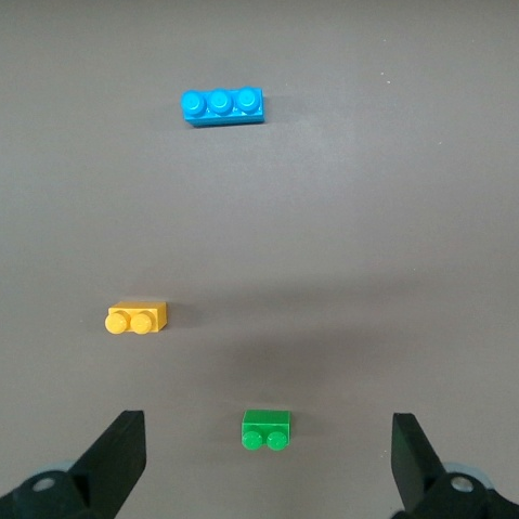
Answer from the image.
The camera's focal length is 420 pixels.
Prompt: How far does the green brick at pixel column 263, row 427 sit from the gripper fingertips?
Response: Approximately 16.5 inches

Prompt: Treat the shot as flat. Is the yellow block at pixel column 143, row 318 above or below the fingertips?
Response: Above

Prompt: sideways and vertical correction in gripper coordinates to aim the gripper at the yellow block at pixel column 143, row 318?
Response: Left: 7.1 inches and down: 1.4 inches

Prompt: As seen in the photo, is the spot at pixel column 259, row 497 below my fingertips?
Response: Yes

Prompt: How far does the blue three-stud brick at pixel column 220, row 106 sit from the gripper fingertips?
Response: Approximately 16.3 inches

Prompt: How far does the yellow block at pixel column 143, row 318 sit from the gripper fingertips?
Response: Approximately 15.8 inches

